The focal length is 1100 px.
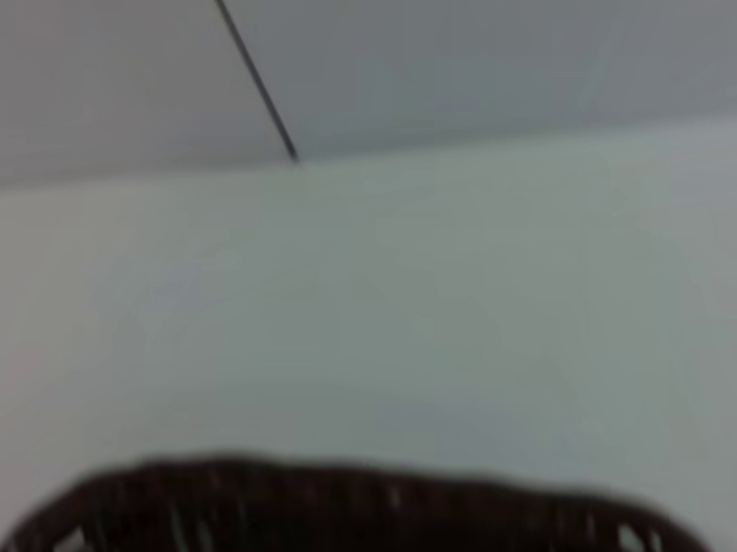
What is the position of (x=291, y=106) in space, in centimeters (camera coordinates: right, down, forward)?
(-3.5, -7.8, 51.9)

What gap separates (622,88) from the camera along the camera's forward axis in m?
0.487

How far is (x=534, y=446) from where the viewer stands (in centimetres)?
43.2

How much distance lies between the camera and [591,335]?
18.10 inches

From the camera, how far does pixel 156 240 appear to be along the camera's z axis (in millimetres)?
557

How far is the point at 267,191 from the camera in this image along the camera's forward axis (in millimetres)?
557

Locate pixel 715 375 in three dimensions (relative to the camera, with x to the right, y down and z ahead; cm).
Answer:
(13.9, 4.0, 43.4)

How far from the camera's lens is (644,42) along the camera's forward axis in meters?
0.462

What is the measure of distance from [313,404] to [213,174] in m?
0.155

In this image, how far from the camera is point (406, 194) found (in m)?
0.533

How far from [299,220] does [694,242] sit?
0.615ft

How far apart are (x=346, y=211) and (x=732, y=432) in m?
0.213

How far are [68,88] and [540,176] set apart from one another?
0.719 ft

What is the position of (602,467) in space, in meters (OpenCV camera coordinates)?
(0.090, 0.073, 0.418)

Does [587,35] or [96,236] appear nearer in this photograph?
[587,35]

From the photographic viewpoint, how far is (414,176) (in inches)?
21.15

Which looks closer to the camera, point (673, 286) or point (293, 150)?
point (673, 286)

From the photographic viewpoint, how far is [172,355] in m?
0.509

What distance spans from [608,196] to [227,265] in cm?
18.2

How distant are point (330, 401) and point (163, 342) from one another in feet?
0.300

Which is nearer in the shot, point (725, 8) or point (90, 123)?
point (725, 8)
